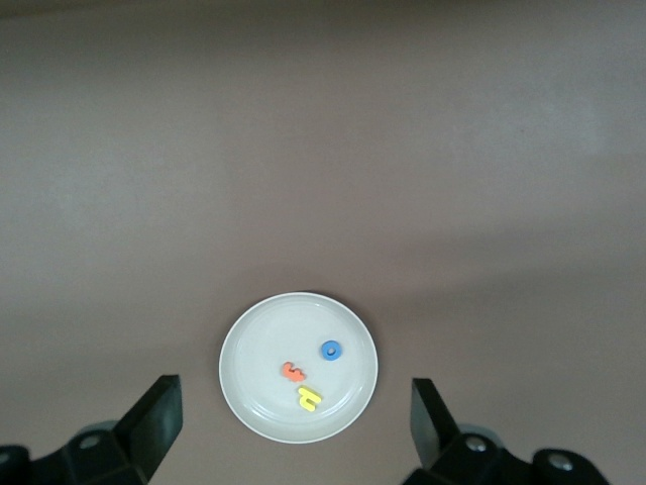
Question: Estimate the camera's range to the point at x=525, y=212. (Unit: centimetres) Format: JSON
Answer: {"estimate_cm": 50.1}

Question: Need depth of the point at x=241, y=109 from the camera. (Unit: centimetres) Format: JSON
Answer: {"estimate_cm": 47.3}

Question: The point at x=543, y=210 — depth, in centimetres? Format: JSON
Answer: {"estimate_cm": 50.2}

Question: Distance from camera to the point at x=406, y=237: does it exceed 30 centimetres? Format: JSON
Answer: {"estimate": true}

